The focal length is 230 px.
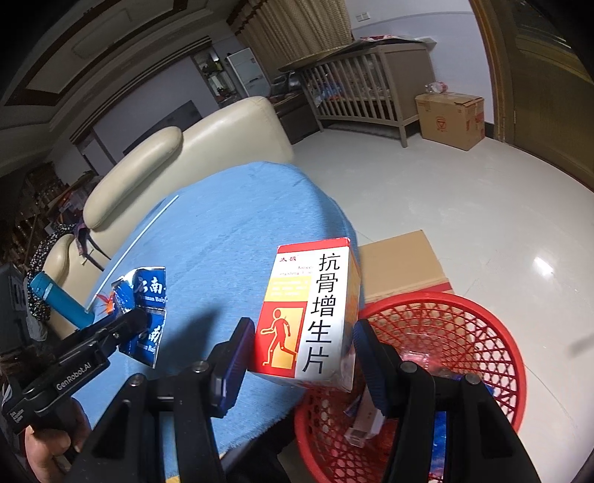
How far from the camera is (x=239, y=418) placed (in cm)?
15.3

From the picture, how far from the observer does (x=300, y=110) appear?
2368 mm

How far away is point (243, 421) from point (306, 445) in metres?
0.067

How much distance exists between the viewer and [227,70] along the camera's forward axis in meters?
3.524

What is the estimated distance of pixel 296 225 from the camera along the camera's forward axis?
314mm

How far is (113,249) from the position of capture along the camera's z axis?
2.377ft

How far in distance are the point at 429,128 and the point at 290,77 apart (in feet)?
7.875

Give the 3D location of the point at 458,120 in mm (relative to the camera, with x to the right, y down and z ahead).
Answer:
(1139, -898, 1162)

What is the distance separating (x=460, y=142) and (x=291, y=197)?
1.673 meters

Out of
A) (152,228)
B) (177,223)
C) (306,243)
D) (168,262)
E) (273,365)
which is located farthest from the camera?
(152,228)

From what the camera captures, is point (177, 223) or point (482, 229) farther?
point (482, 229)

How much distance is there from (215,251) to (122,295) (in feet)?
0.653

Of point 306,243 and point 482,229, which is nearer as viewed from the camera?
point 306,243

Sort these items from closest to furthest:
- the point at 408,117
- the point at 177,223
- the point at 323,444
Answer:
the point at 323,444 → the point at 177,223 → the point at 408,117

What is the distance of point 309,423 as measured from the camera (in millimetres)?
175

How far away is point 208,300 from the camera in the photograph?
27.8cm

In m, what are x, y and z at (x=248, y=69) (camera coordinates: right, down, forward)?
(-0.957, -3.398, 3.500)

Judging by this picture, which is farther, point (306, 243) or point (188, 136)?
point (188, 136)

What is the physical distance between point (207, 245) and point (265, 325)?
0.301 metres

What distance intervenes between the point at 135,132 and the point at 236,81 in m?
2.248

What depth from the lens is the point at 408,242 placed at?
1.388ft

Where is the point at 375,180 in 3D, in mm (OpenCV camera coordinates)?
(511, -404, 1400)

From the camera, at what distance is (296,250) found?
0.447ft
